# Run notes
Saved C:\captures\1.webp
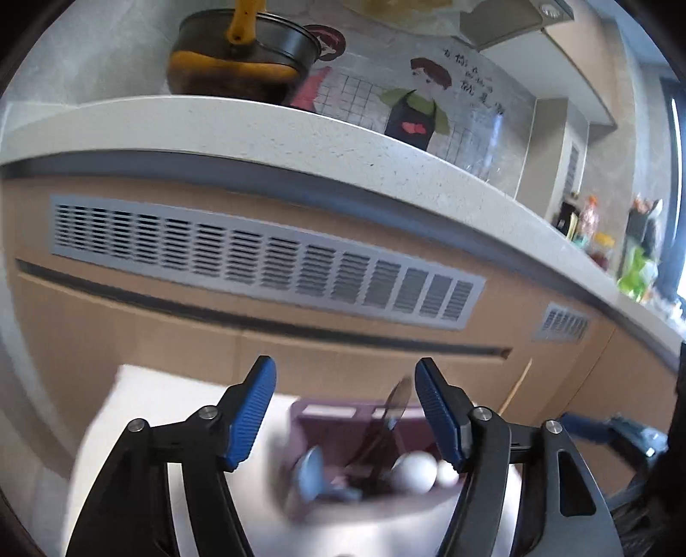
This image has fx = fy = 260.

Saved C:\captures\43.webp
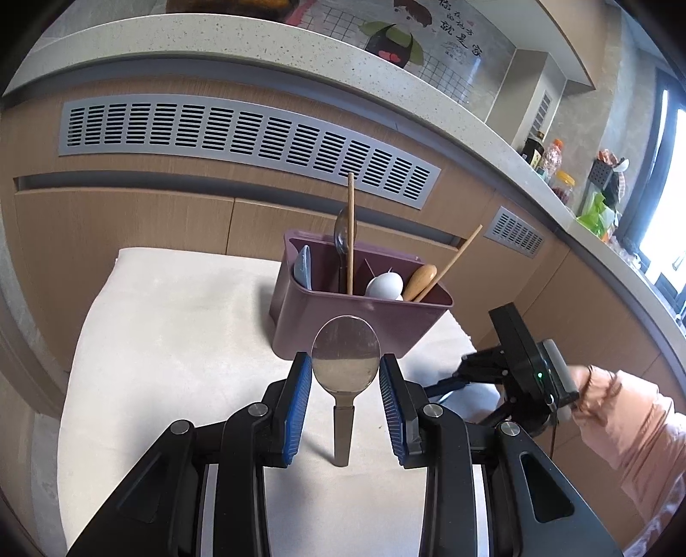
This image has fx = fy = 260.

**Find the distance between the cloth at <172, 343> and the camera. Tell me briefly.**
Maybe 22.0 cm.

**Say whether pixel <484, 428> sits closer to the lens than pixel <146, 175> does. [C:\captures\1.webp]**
Yes

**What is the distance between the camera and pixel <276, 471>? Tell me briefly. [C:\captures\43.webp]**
The camera is 17.1 cm from pixel <276, 471>.

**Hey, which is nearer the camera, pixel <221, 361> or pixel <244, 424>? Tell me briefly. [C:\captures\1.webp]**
Pixel <244, 424>, by the look of it.

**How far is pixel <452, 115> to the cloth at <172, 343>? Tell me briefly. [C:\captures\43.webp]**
It's about 44.0 cm.

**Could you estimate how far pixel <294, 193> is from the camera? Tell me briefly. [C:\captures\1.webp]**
Estimated at 22.6 cm.

